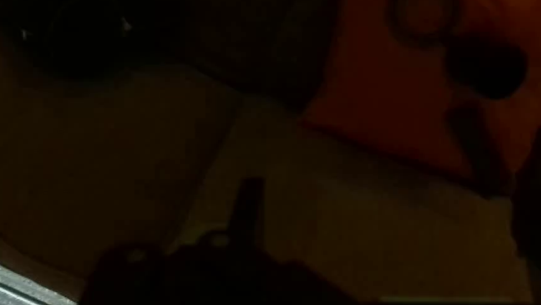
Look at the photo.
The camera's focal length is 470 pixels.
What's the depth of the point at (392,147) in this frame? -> approx. 86.0 centimetres
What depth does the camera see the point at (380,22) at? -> approx. 76.4 centimetres
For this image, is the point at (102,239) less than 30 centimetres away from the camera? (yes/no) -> no
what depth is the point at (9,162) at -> approx. 79.8 centimetres
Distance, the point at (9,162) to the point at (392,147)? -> approx. 66.1 centimetres
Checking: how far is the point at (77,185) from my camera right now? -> approx. 79.6 centimetres
